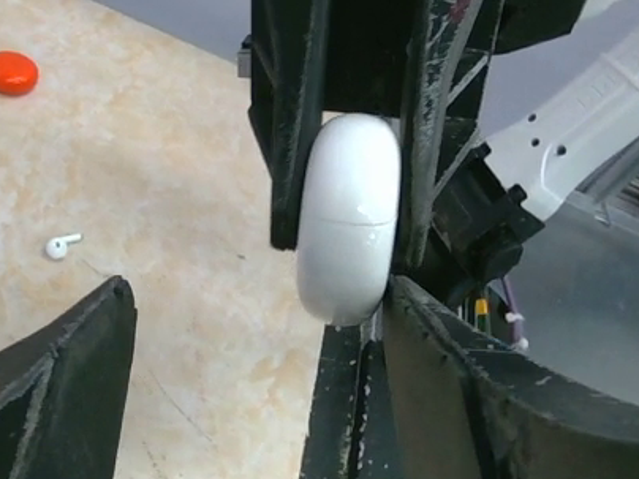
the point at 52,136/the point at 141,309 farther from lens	The point at 52,136.
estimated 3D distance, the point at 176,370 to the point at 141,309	0.056 m.
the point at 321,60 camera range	0.160 m.
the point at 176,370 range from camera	0.437 m.
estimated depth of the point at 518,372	0.095 m.
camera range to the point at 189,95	0.645 m.
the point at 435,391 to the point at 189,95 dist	0.587 m.
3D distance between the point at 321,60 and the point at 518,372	0.097 m.
